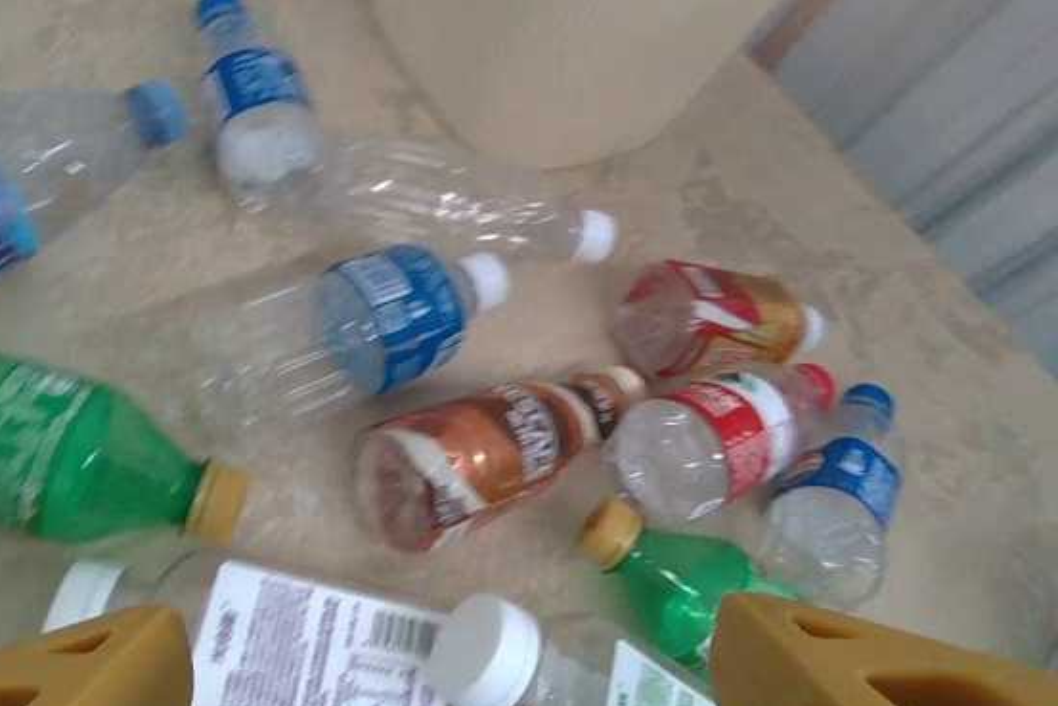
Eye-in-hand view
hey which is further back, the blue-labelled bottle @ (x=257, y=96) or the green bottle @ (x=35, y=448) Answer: Of the blue-labelled bottle @ (x=257, y=96) and the green bottle @ (x=35, y=448), the one sitting further away is the blue-labelled bottle.
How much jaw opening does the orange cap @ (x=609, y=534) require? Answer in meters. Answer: The physical width of the orange cap @ (x=609, y=534) comes out to 0.030 m.
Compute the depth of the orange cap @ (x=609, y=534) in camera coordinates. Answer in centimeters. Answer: In camera coordinates, the orange cap @ (x=609, y=534) has a depth of 33.2 cm.
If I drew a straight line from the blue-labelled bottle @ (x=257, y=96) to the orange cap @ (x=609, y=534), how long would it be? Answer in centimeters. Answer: The direct distance between the blue-labelled bottle @ (x=257, y=96) and the orange cap @ (x=609, y=534) works out to 27.1 cm.
